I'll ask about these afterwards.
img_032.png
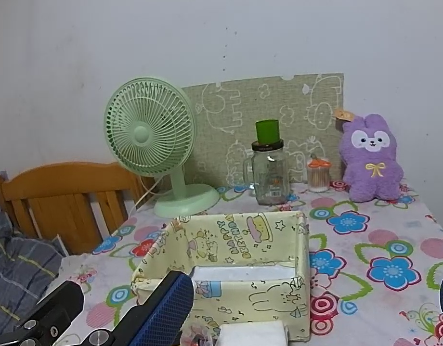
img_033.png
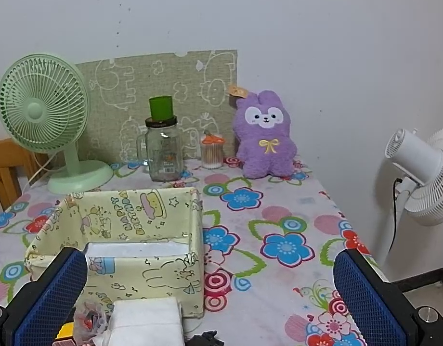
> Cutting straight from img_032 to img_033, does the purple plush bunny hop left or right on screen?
Left
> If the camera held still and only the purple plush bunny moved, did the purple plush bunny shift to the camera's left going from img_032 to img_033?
Yes
